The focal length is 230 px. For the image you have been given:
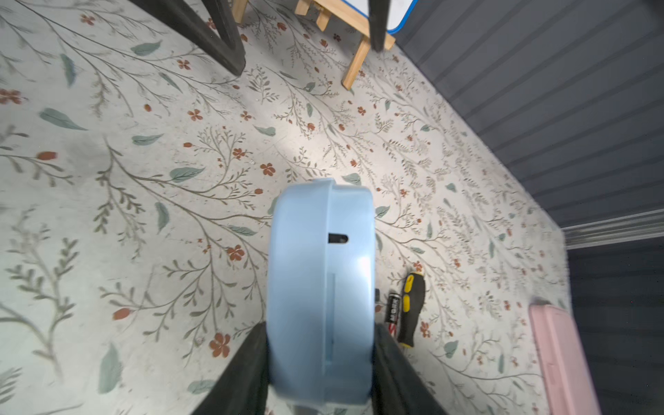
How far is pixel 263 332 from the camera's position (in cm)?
8.7

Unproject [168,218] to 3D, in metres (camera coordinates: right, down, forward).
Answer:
(-0.140, 0.013, 0.213)

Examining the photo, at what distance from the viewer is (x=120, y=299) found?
181 millimetres

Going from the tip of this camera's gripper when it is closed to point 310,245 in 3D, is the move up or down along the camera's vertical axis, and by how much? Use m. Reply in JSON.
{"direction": "up", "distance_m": 0.037}

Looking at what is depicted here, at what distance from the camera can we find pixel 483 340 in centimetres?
35.8

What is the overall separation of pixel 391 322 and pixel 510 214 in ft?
1.454

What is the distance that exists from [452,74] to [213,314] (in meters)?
0.645

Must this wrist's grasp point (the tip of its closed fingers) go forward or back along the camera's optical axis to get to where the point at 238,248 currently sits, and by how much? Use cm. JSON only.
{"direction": "forward", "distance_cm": 13.8}

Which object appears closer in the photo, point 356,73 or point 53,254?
point 53,254

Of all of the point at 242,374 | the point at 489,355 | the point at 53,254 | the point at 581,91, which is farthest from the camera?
the point at 581,91

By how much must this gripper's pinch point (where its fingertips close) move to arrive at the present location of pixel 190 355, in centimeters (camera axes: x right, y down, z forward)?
(-10.8, 6.6, 9.5)

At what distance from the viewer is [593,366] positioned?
1.488ft

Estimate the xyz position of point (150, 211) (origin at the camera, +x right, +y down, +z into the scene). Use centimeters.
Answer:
(-15.3, 0.7, 20.8)

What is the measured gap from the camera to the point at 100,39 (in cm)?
23.3

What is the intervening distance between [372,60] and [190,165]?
398 millimetres

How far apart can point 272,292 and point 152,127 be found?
23.2 cm

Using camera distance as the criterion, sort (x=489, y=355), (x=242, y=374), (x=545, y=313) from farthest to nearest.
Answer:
(x=545, y=313) > (x=489, y=355) > (x=242, y=374)

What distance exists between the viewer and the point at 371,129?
39.1 centimetres

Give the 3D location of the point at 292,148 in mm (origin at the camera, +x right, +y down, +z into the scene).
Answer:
(-38, -66, 303)

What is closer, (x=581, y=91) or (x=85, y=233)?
(x=85, y=233)

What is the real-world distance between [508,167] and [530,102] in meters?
0.159

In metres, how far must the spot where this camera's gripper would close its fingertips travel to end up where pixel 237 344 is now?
0.151

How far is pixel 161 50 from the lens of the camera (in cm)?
26.1

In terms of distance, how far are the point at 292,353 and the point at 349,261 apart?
0.036 metres

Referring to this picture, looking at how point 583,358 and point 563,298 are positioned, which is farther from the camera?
point 563,298

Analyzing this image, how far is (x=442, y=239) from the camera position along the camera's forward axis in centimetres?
38.9

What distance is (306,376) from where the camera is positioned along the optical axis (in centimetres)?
8.0
